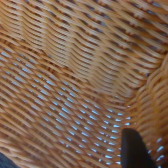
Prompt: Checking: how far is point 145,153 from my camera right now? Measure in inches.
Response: Roughly 3.7 in.

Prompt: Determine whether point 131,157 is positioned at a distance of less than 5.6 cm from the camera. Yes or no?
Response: No.

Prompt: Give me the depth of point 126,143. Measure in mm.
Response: Roughly 111 mm.

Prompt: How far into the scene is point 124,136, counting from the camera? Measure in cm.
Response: Roughly 12.3 cm.

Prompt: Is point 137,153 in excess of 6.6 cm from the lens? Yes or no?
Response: Yes.

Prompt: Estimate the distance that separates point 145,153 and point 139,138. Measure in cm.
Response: Roughly 1.5 cm.

